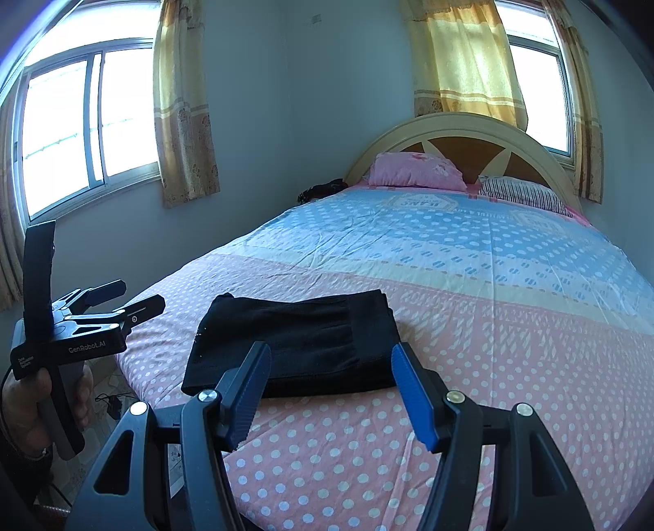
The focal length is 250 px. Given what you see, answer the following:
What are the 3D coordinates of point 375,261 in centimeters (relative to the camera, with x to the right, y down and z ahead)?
(9.8, -4.1, 51.0)

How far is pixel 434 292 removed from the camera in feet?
1.282

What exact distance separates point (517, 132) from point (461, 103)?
0.430 metres

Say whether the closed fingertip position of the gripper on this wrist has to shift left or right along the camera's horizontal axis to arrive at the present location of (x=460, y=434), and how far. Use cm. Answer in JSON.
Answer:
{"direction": "right", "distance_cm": 3.6}

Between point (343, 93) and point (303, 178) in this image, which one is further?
point (303, 178)

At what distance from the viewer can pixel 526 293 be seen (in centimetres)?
35.0

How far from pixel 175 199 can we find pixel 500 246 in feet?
4.977

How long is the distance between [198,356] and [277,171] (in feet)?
6.388

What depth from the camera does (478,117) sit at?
117.0 cm

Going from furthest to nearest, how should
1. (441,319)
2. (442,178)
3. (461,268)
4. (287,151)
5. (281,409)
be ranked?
(287,151) → (442,178) → (461,268) → (441,319) → (281,409)

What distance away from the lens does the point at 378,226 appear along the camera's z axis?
0.717m

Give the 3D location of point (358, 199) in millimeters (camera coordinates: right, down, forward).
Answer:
(146, -379, 1121)

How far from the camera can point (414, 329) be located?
0.318 m

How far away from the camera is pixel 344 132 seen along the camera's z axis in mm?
1769

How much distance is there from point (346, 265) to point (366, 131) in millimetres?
1646

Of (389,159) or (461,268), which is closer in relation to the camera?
(461,268)

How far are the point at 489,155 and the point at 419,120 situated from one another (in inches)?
21.18

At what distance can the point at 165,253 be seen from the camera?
1267mm

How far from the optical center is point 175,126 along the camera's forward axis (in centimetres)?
100.0

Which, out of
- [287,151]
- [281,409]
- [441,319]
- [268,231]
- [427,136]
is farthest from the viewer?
[287,151]

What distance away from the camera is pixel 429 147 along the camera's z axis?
4.801ft

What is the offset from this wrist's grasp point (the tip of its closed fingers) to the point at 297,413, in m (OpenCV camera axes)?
(-0.030, 0.094, 0.097)

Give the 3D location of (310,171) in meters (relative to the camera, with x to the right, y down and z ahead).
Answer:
(-0.146, -0.958, 2.074)

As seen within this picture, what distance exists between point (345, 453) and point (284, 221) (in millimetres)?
779

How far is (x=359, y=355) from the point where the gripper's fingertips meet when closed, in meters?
0.149

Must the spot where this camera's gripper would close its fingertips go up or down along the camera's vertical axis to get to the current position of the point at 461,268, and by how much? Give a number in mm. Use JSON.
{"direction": "up", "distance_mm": 62}

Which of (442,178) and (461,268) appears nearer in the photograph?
(461,268)
